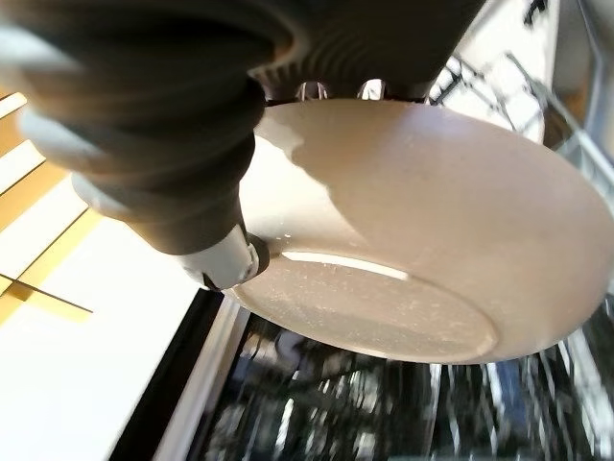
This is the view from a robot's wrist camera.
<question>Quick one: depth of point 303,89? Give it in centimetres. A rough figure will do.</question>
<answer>10 centimetres</answer>
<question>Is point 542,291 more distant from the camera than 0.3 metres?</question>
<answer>no</answer>
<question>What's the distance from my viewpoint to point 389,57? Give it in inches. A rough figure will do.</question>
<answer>3 inches</answer>
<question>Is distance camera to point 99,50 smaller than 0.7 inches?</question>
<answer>no</answer>
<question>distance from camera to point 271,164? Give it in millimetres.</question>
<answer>96 millimetres</answer>
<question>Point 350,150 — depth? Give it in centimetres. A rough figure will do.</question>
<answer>9 centimetres</answer>
